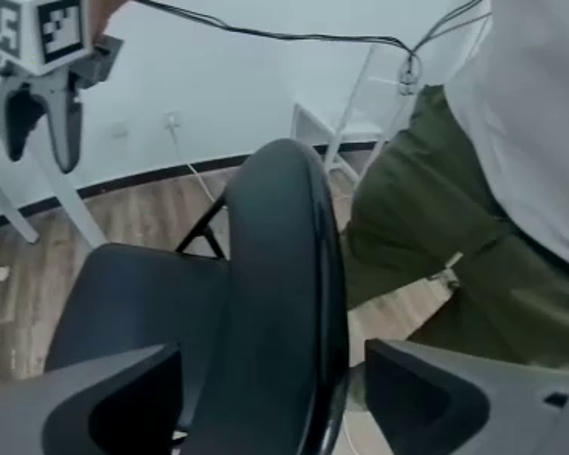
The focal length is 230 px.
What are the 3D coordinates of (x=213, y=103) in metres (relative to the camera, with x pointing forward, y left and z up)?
(1.086, 0.367, 0.650)

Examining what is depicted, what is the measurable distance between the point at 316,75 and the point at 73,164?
135.6cm

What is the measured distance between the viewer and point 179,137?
1.14m

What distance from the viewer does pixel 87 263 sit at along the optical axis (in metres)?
0.48

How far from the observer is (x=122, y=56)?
2.307 ft

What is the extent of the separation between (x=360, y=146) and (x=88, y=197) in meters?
2.03

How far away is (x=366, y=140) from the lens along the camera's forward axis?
73.07 inches

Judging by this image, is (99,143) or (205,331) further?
(99,143)

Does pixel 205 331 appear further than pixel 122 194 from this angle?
No

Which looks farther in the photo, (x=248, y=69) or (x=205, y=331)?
(x=248, y=69)

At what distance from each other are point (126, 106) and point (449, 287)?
1996 mm

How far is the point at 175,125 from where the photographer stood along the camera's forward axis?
1.07 metres

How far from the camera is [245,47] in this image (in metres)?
0.93

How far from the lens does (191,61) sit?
87.3 centimetres

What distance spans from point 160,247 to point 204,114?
72.6 centimetres

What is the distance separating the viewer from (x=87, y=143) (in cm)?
88.7

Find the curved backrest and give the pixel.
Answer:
(270, 307)

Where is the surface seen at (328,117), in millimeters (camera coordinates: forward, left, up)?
(1188, -243, 607)
